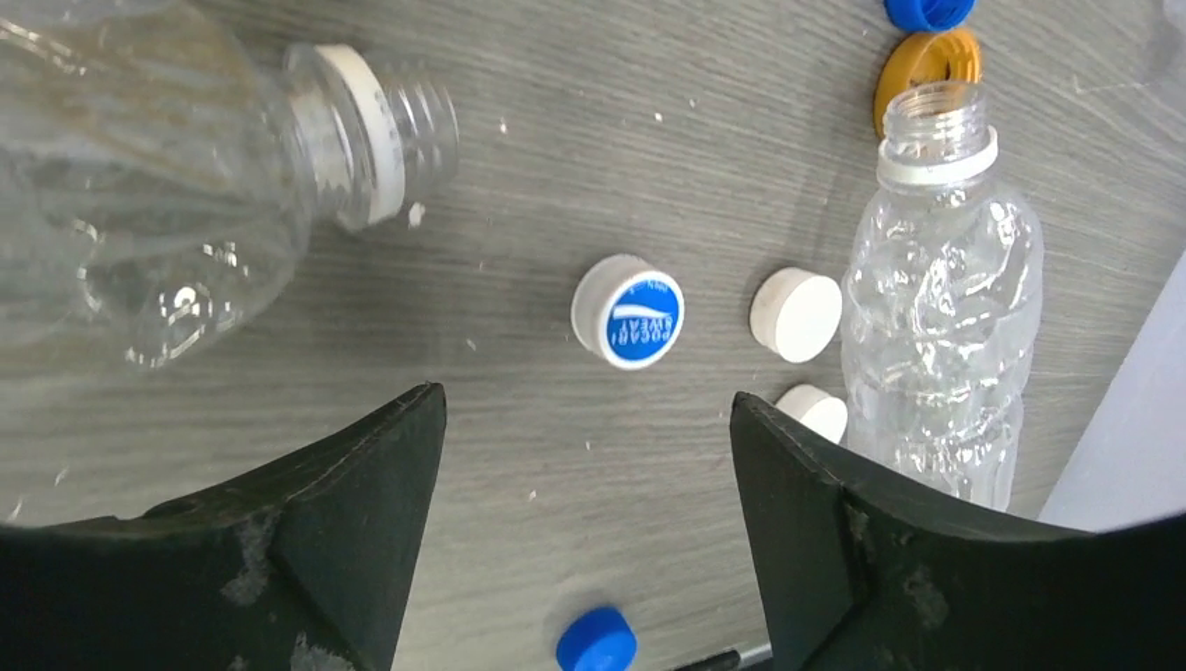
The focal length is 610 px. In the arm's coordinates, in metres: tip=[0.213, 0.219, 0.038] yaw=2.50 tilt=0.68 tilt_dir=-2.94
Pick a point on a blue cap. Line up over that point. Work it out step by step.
Blue cap: at (599, 643)
Where the gripper would land: (535, 360)
Error right in the picture ≈ 0.018 m
Error up in the picture ≈ -0.118 m
Picture right, in the arm's axes = (cos(yaw), sin(yaw)) = (cos(2.50), sin(2.50)) = (-0.801, 0.598)
Picture up, in the arm's axes = (-sin(yaw), cos(yaw)) = (-0.598, -0.801)
Move = error right × picture right + error up × picture up = 0.018 × (-0.801, 0.598) + (-0.118) × (-0.598, -0.801) = (0.056, 0.105) m
New position = tip + move = (0.213, 0.219) + (0.056, 0.105) = (0.269, 0.324) m
Distance to move = √(0.056² + 0.105²) = 0.119 m
Lined up already (within 0.02 m)? 0.119 ≥ 0.02, so no
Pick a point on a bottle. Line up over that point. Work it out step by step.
Bottle: at (940, 287)
Where the gripper would land: (535, 360)
Error right in the picture ≈ 0.117 m
Error up in the picture ≈ 0.017 m
Picture right, in the arm's axes = (cos(yaw), sin(yaw)) = (cos(2.50), sin(2.50)) = (-0.801, 0.598)
Picture up, in the arm's axes = (-sin(yaw), cos(yaw)) = (-0.598, -0.801)
Move = error right × picture right + error up × picture up = 0.117 × (-0.801, 0.598) + 0.017 × (-0.598, -0.801) = (-0.104, 0.056) m
New position = tip + move = (0.213, 0.219) + (-0.104, 0.056) = (0.109, 0.275) m
Distance to move = √((-0.104)² + 0.056²) = 0.118 m
Lined up already (within 0.02 m)? 0.118 ≥ 0.02, so no
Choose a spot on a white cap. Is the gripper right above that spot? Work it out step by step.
White cap: at (796, 299)
Where the gripper would land: (535, 360)
Error right in the picture ≈ 0.088 m
Error up in the picture ≈ 0.008 m
Picture right, in the arm's axes = (cos(yaw), sin(yaw)) = (cos(2.50), sin(2.50)) = (-0.801, 0.598)
Picture up, in the arm's axes = (-sin(yaw), cos(yaw)) = (-0.598, -0.801)
Move = error right × picture right + error up × picture up = 0.088 × (-0.801, 0.598) + 0.008 × (-0.598, -0.801) = (-0.075, 0.046) m
New position = tip + move = (0.213, 0.219) + (-0.075, 0.046) = (0.138, 0.265) m
Distance to move = √((-0.075)² + 0.046²) = 0.088 m
Lined up (within 0.02 m)? 0.088 ≥ 0.02, so no
